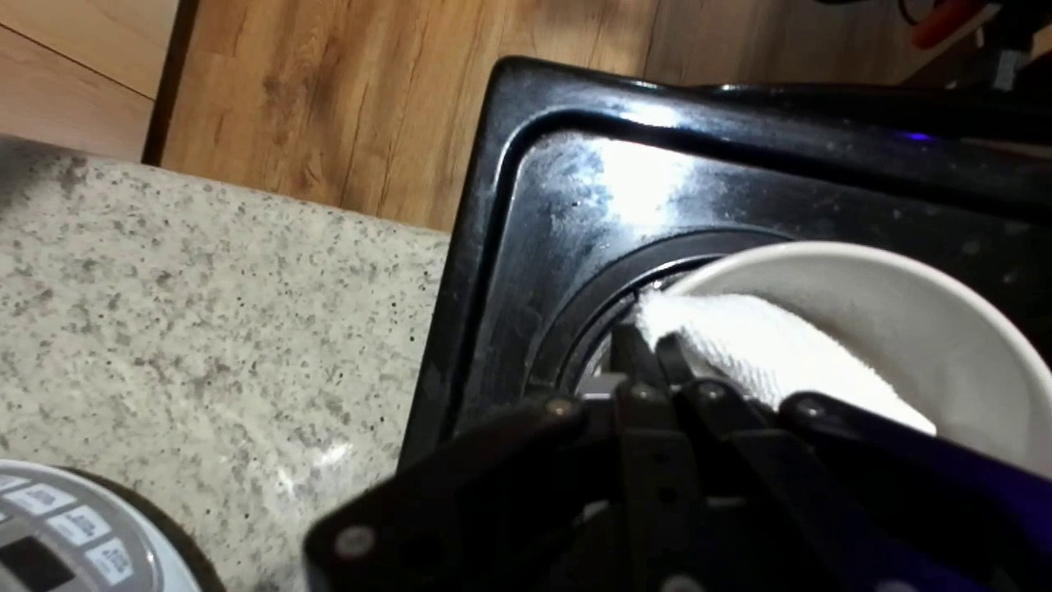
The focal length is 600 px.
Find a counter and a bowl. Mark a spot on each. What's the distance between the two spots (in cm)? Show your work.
Counter: at (288, 329), depth ≈ 33.3 cm
Bowl: at (957, 354), depth ≈ 19.0 cm
Difference across the image ≈ 26.8 cm
Depth difference = 33.3 - 19.0 = 14.3 cm
Straight-line distance = sqrt(difference across the image^2 + depth difference^2) = sqrt(26.8^2 + 14.3^2) = 30.4 cm
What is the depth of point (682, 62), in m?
1.222
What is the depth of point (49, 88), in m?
1.042
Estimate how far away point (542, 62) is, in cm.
28.1
